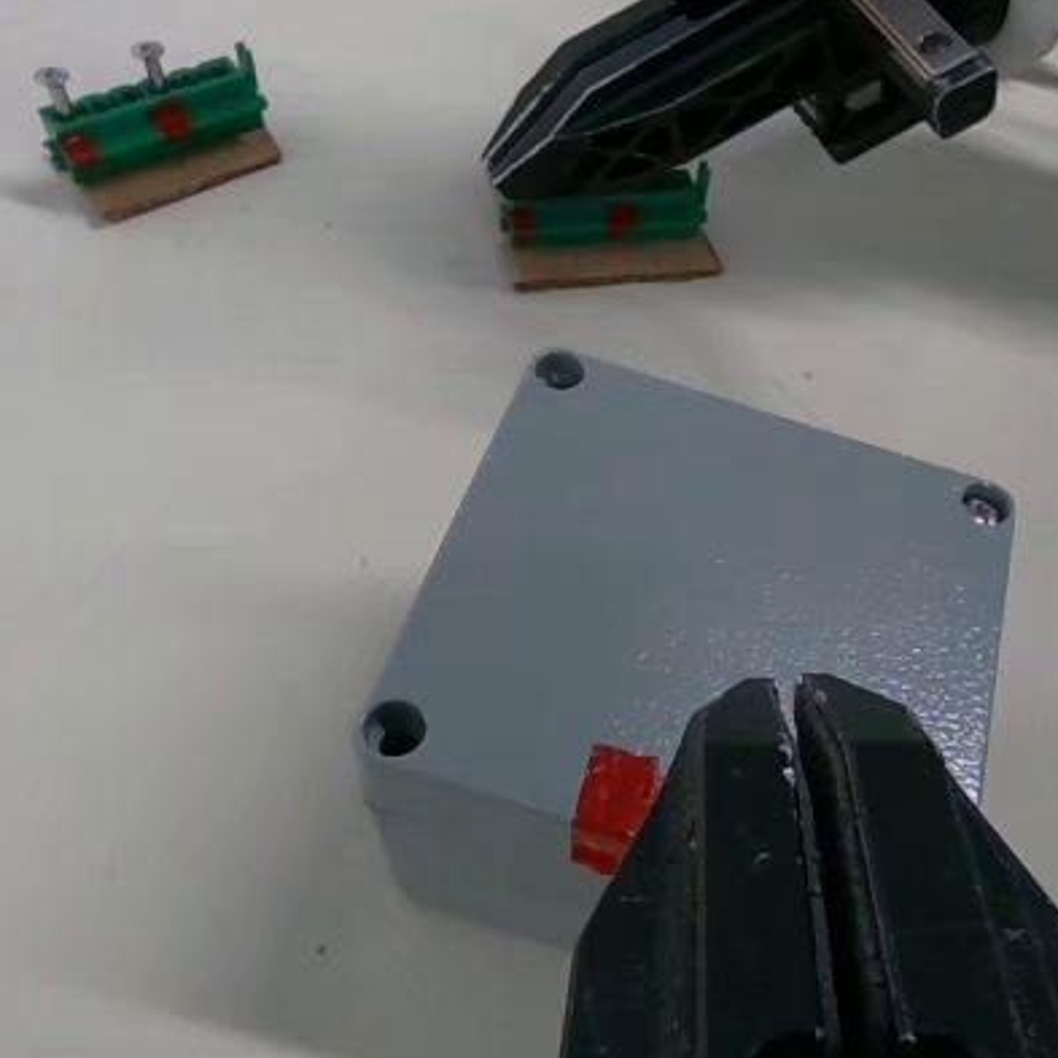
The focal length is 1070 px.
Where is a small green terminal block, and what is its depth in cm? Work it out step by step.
Location: (671, 208)
Opposite edges: (508, 236), (707, 198)
Span in pixels = √((707 - 508)² + (236 - 198)²) = 203 px
Real span ≈ 4.6 cm
Depth = focal length × real span / span in pixels = 1070 × 4.6 / 203 = 24.2 cm
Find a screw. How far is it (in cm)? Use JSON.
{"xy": [55, 76], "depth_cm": 21.7}
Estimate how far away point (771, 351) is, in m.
0.249
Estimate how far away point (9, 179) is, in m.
0.243
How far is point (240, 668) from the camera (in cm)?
18.8
